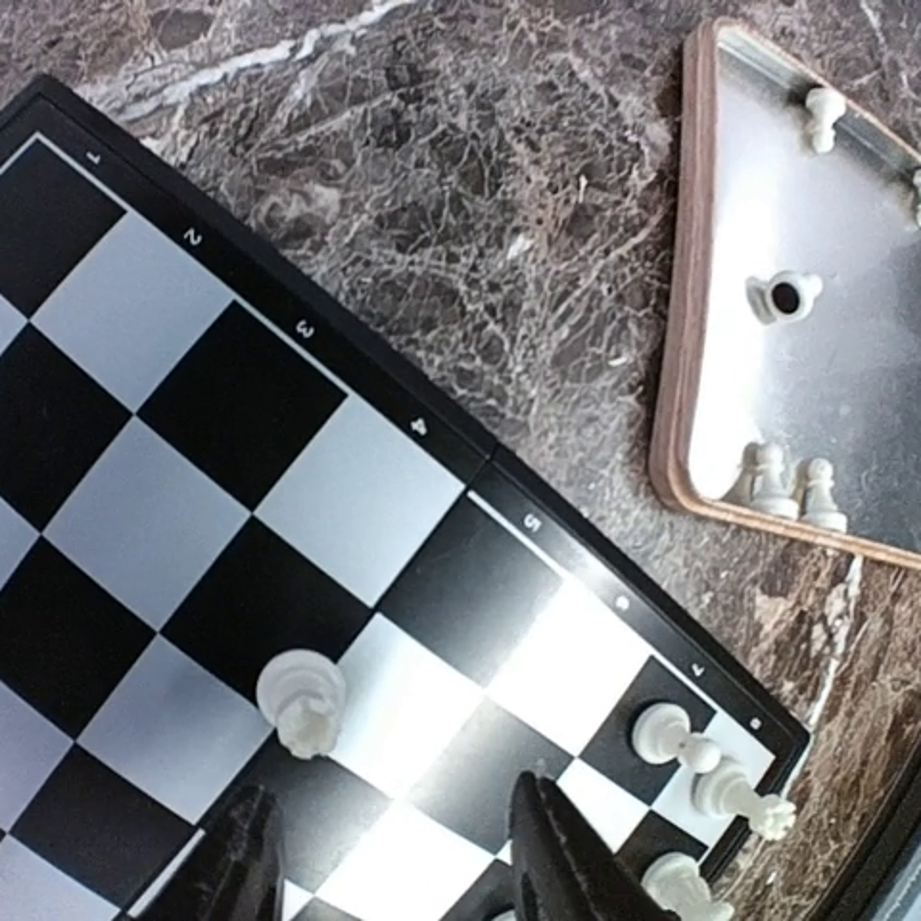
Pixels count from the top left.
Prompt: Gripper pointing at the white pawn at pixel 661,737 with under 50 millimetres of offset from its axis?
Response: No

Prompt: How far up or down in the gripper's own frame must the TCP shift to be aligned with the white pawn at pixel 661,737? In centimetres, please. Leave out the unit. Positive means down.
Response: 3.1

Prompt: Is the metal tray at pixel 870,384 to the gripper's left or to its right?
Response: right

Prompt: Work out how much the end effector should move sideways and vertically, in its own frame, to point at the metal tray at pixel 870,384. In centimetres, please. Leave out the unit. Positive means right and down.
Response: (17.0, -3.6)

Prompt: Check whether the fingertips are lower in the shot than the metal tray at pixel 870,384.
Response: Yes

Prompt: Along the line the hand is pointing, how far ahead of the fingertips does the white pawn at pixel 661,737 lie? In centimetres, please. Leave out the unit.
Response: 4.0

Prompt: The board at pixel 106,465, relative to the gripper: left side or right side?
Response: left

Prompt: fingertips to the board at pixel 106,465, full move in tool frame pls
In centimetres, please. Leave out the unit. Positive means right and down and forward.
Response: (-5.9, -3.6, 5.2)

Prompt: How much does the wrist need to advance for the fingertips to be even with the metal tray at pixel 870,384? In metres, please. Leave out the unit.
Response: 0.122

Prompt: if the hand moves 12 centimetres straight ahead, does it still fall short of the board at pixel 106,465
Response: No

